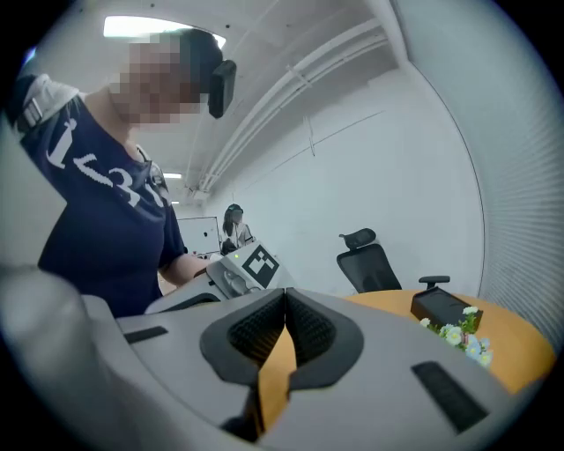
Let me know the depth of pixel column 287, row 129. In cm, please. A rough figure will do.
~185 centimetres
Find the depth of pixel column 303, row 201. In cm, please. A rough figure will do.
~174 centimetres
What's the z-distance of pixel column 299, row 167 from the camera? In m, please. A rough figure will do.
~1.75 metres
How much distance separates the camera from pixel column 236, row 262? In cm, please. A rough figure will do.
~17 centimetres
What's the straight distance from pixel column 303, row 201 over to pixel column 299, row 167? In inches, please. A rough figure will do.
~19 inches
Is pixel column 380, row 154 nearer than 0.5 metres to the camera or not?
no
